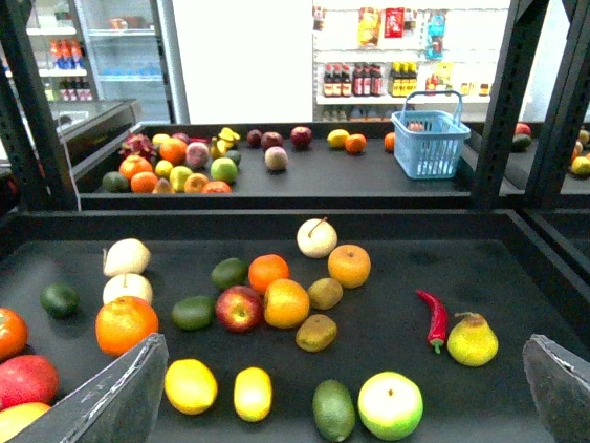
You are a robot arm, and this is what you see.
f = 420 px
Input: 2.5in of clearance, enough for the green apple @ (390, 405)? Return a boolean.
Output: False
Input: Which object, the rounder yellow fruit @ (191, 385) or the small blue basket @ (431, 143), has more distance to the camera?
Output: The small blue basket
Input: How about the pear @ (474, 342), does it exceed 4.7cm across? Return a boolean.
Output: True
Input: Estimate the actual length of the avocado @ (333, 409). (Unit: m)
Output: About 0.081m
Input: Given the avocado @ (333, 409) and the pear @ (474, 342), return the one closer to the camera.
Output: The avocado
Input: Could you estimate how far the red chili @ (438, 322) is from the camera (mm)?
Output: About 726mm
